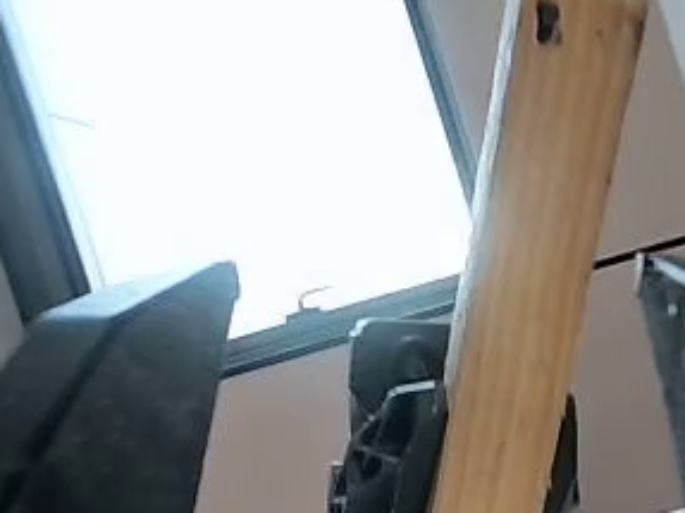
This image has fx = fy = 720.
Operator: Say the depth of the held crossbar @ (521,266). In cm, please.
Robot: That's 15.1 cm.
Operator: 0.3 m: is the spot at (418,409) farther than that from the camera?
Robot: no
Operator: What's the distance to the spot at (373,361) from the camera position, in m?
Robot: I'd say 0.243 m.
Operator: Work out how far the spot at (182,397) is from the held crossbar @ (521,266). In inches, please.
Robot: About 3.3 in, straight-line.
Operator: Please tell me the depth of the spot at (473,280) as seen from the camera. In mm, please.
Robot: Close to 153 mm.
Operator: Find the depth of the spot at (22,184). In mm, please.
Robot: Depth: 1590 mm.
